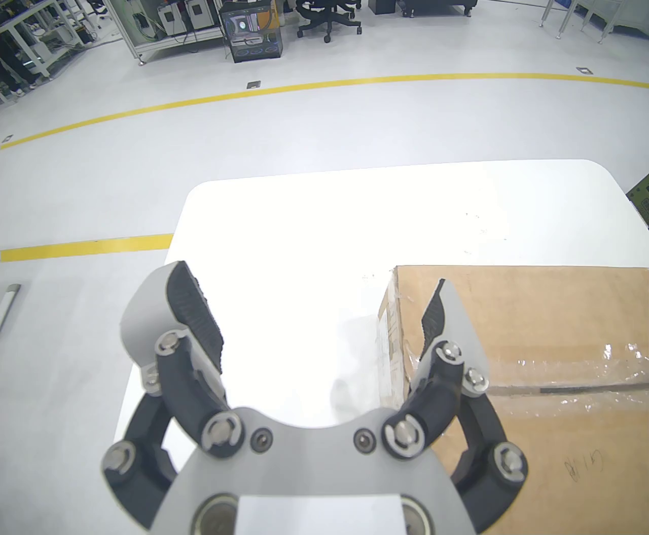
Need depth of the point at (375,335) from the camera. 38.7cm
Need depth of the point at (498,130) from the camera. 152.6cm
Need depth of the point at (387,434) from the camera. 5.9cm
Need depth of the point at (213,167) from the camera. 154.5cm
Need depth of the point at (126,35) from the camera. 226.1cm
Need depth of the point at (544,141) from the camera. 146.0cm
